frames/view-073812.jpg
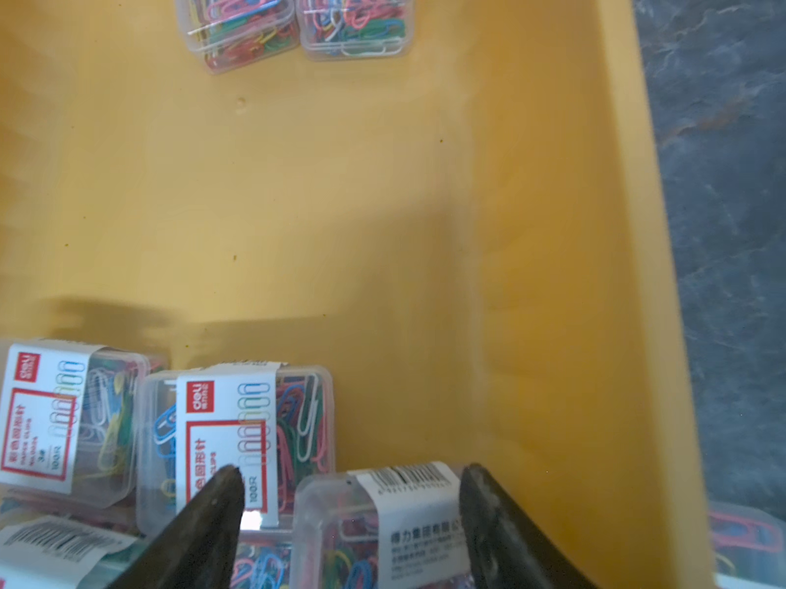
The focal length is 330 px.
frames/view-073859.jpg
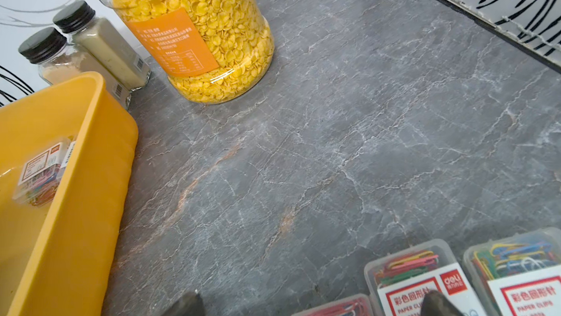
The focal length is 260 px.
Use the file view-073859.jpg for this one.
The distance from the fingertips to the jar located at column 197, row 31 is 24.1 cm.
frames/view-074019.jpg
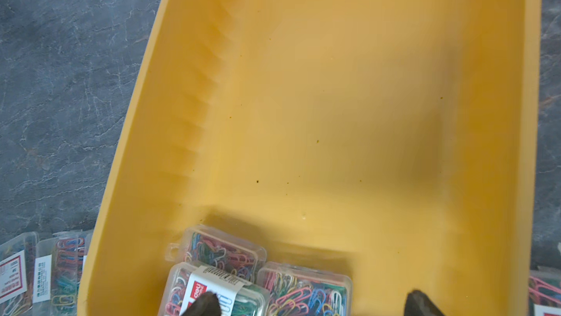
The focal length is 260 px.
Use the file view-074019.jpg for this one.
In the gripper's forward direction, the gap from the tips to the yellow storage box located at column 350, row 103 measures 15.6 cm.
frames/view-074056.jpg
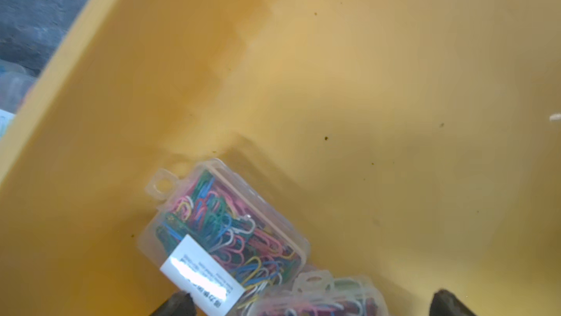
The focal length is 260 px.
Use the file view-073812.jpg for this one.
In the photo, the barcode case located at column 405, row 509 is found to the right of the gripper.
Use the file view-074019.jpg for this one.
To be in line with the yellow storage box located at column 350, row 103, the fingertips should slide 3.1 cm right.
